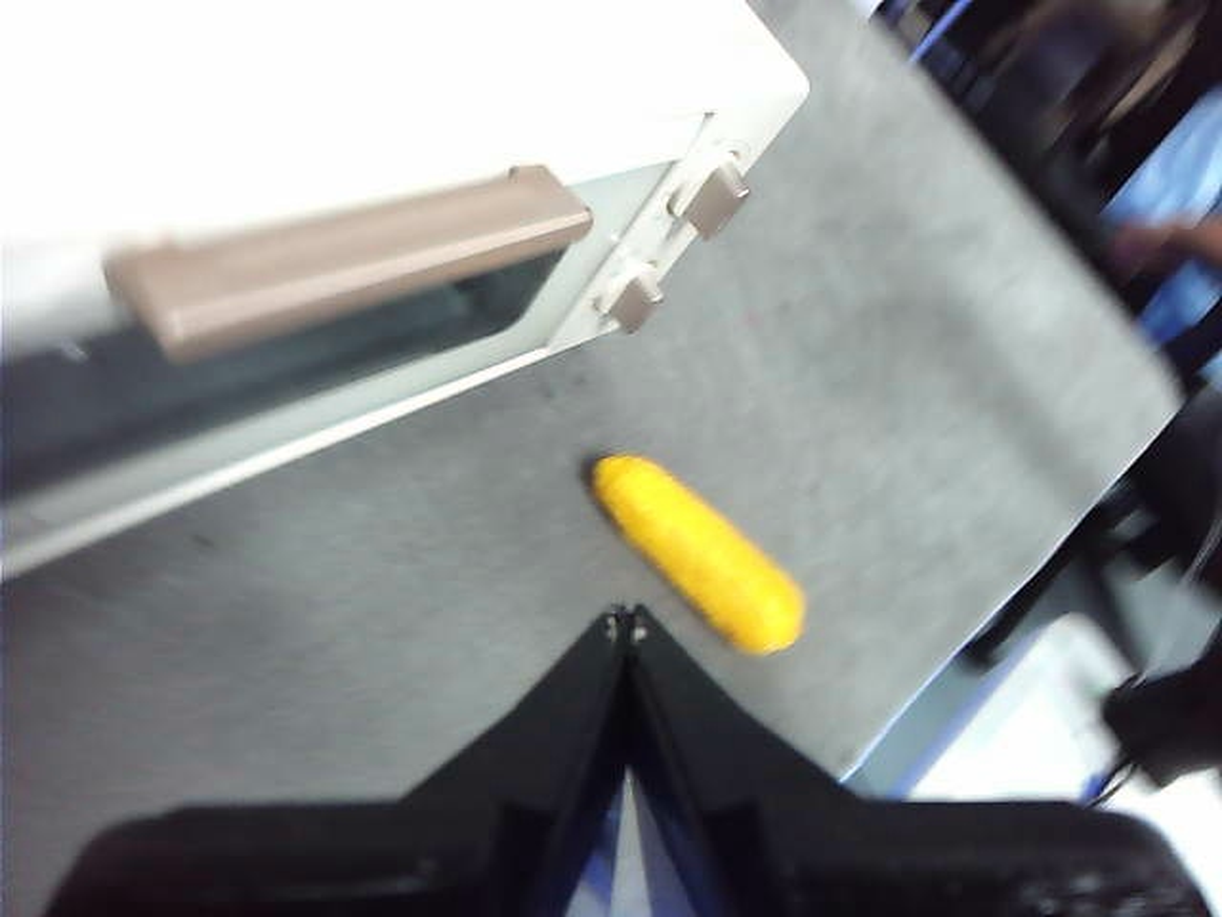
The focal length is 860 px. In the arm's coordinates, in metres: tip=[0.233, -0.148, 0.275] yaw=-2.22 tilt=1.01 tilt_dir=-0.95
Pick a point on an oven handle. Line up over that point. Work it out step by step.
Oven handle: pixel (344, 260)
Going straight down, the gripper lands at: (331, 900)
Error right in the image ≈ -0.050 m
Error up in the image ≈ 0.120 m
Image right, in the arm's axes = (cos(yaw), sin(yaw)) = (cos(-2.22), sin(-2.22)) = (-0.605, -0.797)
Image up, in the arm's axes = (-sin(yaw), cos(yaw)) = (0.797, -0.605)
Move = error right × image right + error up × image up = -0.050 × (-0.605, -0.797) + 0.120 × (0.797, -0.605) = (0.126, -0.033) m
Goal = tip + move = (0.233, -0.148) + (0.126, -0.033) = (0.359, -0.181) m
Distance to move = √(0.126² + (-0.033)²) = 0.130 m
Lined up to begin with (within 0.02 m)? 0.130 ≥ 0.02, so no
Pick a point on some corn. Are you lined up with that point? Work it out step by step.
Corn: pixel (695, 554)
Going straight down, the gripper lands at: (331, 900)
Error right in the image ≈ 0.147 m
Error up in the image ≈ 0.160 m
Image right, in the arm's axes = (cos(yaw), sin(yaw)) = (cos(-2.22), sin(-2.22)) = (-0.605, -0.797)
Image up, in the arm's axes = (-sin(yaw), cos(yaw)) = (0.797, -0.605)
Move = error right × image right + error up × image up = 0.147 × (-0.605, -0.797) + 0.160 × (0.797, -0.605) = (0.039, -0.214) m
Goal = tip + move = (0.233, -0.148) + (0.039, -0.214) = (0.272, -0.362) m
Distance to move = √(0.039² + (-0.214)²) = 0.218 m
Lined up (within 0.02 m)? 0.218 ≥ 0.02, so no
